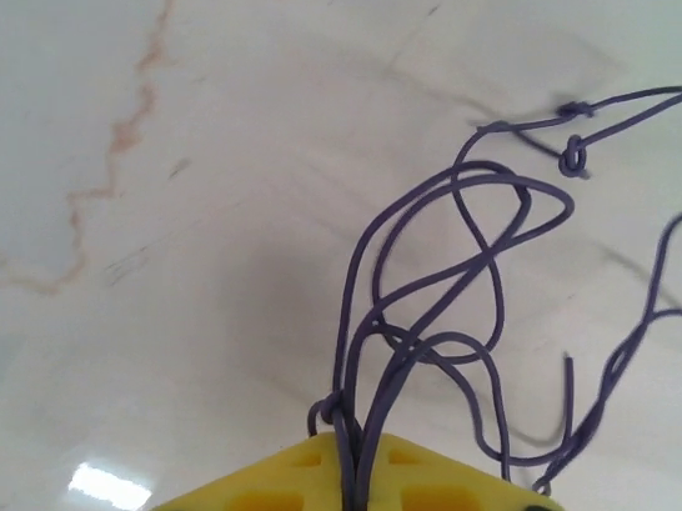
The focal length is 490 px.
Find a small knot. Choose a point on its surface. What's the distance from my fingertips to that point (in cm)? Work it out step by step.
Where the fingertips would meet: at (356, 458), depth ≈ 9.4 cm
Small knot: at (572, 155), depth ≈ 14.6 cm
Ahead = object depth - fingertip depth = 14.6 - 9.4 = 5.2 cm
Right of the fingertips ≈ 6.5 cm
Down from the fingertips ≈ -7.1 cm
Total distance = √(ahead² + right² + down²) = √(5.2² + 6.5² + (-7.1)²) = 10.9 cm
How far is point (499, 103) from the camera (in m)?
0.143
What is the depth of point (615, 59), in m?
0.149
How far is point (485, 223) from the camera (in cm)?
14.1
